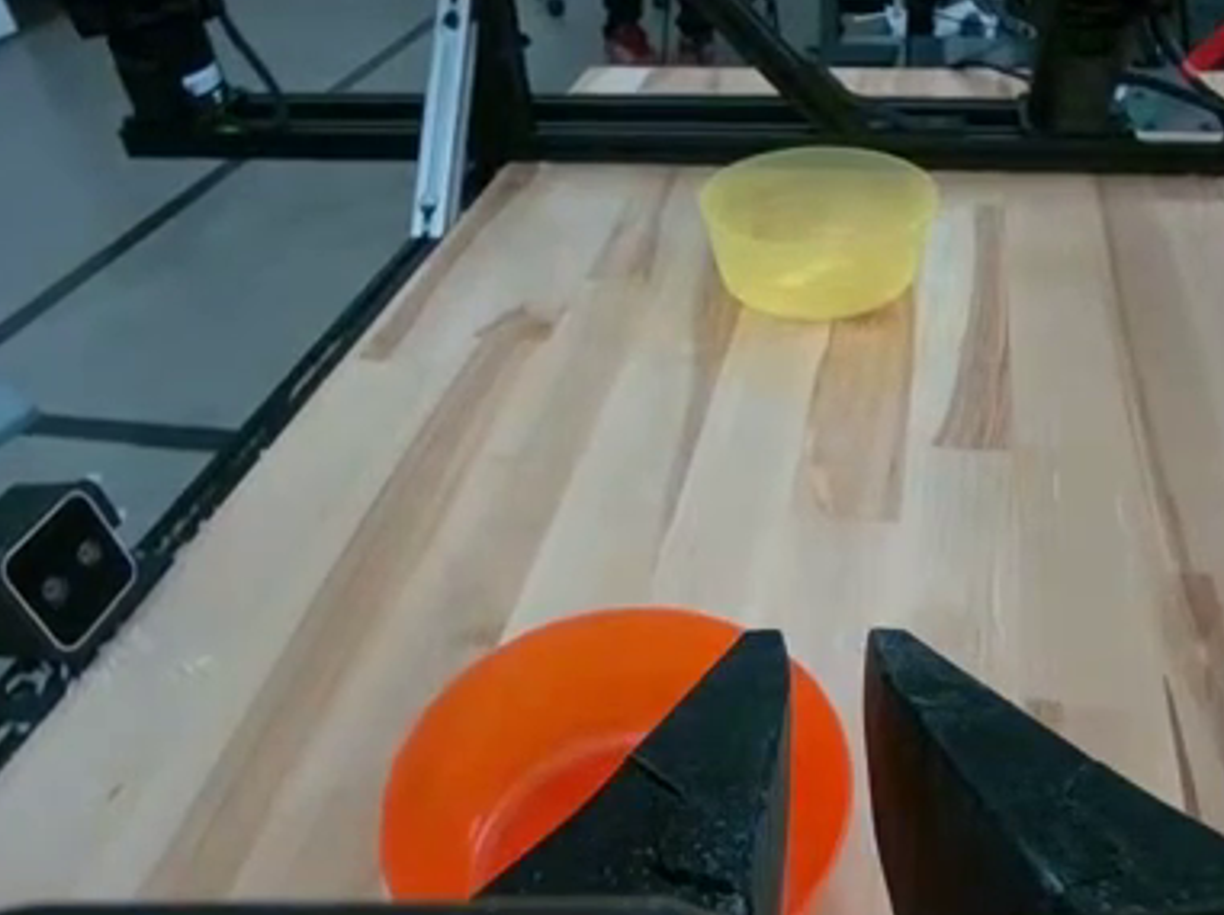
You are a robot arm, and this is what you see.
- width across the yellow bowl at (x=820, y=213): 4.1 in.
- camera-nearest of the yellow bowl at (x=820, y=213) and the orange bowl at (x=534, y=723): The orange bowl.
